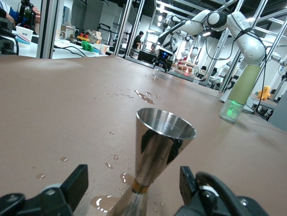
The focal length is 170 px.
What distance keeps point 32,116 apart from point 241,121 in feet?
2.649

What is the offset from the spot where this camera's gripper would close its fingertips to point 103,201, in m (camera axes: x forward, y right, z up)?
(0.024, -0.035, -0.037)

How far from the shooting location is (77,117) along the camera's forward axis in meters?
0.347

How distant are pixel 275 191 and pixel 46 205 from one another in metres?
0.388

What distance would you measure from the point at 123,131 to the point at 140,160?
22.3 cm

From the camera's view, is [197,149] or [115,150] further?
[197,149]

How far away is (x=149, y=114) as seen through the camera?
149 millimetres

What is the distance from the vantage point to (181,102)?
2.561ft

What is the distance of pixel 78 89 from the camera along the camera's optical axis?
49.8 cm

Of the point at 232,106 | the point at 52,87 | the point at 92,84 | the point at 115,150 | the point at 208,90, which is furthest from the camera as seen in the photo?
the point at 208,90

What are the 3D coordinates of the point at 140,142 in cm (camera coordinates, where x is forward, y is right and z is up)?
(12.6, -0.3, -2.3)

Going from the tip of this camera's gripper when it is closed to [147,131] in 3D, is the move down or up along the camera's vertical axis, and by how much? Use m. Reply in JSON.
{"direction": "up", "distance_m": 0.048}

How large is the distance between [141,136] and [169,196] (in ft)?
0.473

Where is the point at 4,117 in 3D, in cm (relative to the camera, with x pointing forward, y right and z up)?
(27.0, -22.0, -1.2)

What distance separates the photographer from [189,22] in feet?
3.910

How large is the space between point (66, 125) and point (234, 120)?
65.1 cm

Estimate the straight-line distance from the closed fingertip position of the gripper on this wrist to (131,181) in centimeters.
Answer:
7.4

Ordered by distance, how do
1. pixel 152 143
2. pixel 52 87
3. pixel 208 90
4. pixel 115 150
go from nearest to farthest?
pixel 152 143, pixel 115 150, pixel 52 87, pixel 208 90

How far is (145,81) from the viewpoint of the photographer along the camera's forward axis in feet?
3.204

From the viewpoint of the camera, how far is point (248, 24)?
3.263 ft

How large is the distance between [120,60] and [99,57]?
24.9cm

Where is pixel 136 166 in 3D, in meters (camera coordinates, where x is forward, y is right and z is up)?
(0.143, -0.007, -0.046)

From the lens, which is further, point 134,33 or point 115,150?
point 134,33

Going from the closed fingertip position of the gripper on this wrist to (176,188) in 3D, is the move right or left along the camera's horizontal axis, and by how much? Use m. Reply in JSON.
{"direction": "right", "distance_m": 0.054}

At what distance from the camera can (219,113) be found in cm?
76.2

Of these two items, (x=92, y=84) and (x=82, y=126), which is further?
(x=92, y=84)

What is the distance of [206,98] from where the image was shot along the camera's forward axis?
42.96 inches
